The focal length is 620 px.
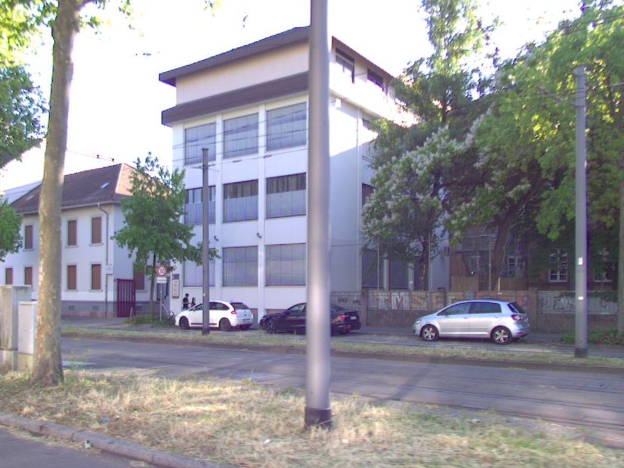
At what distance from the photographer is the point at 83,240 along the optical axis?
43.2m

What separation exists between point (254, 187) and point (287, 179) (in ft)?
8.22

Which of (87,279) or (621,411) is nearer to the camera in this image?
(621,411)

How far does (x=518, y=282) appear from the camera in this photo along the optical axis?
43.6 m

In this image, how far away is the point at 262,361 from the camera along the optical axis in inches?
621

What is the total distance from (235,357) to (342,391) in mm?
6653

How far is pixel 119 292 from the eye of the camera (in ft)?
136

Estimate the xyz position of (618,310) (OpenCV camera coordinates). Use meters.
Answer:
(11.92, 2.98, 25.77)

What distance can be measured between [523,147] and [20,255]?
132 feet

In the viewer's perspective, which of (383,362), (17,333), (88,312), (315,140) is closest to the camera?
(315,140)

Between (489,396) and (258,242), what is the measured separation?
25.4 metres

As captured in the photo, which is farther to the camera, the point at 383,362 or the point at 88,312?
the point at 88,312

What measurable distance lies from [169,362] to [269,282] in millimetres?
19515

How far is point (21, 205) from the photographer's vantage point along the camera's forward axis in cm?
5075

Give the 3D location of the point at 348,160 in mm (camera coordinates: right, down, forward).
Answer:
(1968, -4006, 35815)

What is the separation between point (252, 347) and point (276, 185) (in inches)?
712

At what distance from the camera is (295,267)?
110 ft

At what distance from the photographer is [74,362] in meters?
7.90

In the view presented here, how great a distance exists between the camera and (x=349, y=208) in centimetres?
3554

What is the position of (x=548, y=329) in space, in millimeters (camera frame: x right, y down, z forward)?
(9781, 3919, 26944)

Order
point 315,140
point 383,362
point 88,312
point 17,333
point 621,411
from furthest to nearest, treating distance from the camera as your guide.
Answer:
point 88,312
point 383,362
point 17,333
point 621,411
point 315,140

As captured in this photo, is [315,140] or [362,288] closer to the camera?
[315,140]

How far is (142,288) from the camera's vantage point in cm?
4349
